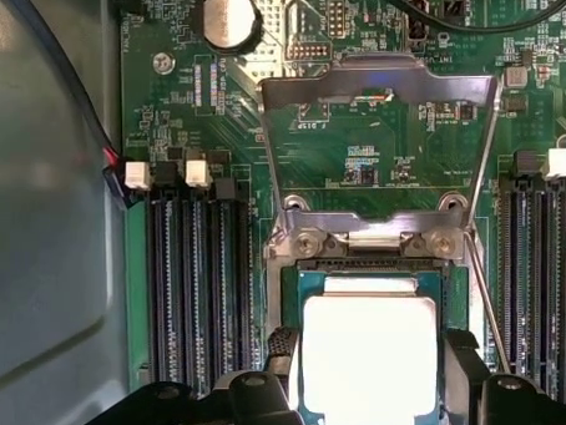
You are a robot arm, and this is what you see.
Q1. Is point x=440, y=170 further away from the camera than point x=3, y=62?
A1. yes

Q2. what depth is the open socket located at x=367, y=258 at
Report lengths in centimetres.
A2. 16.7 cm

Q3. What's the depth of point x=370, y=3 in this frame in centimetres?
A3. 16.7 cm

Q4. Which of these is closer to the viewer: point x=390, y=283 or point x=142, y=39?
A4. point x=390, y=283

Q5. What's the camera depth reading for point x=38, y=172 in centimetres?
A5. 14.2 cm

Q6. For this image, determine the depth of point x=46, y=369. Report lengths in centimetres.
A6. 14.7 cm

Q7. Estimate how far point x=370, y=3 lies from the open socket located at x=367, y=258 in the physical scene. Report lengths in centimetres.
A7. 8.9 cm

